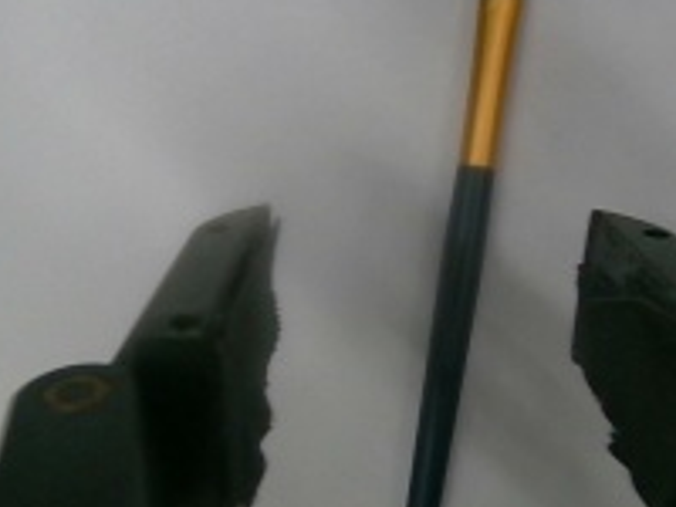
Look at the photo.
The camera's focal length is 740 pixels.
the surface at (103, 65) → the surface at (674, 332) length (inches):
5.0
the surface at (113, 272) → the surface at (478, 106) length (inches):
3.3
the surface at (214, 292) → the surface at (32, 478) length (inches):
1.1
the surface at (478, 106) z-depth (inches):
5.7
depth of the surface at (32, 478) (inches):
2.3
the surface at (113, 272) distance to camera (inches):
6.2
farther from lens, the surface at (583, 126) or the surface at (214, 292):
surface at (583, 126)
